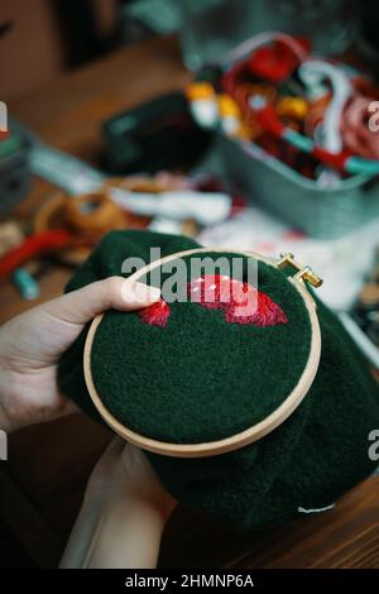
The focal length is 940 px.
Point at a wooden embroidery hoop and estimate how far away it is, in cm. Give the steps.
Location: (260, 425)
Edge pixels: (121, 435), (321, 281)
Size in the image = √((321 − 121)² + (435 − 281)²) = 252 px
Real size ≈ 17.5 cm
Distance from the camera = focal length × real size / size in the image = 940 × 17.5 / 252 = 65.3 cm
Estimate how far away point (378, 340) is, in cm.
88.3
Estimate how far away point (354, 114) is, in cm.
96.9
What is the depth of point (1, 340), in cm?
79.4
